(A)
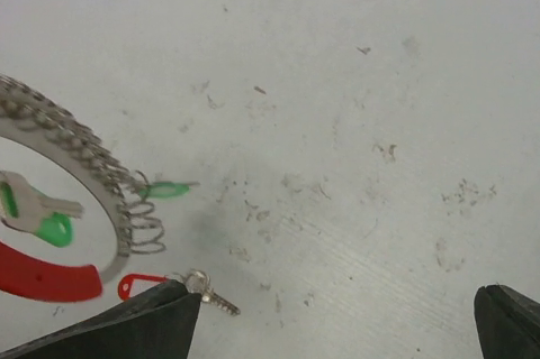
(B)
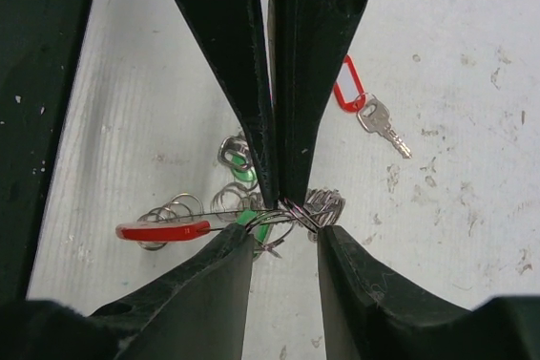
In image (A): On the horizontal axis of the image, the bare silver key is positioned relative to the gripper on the left.
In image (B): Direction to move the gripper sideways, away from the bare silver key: left.
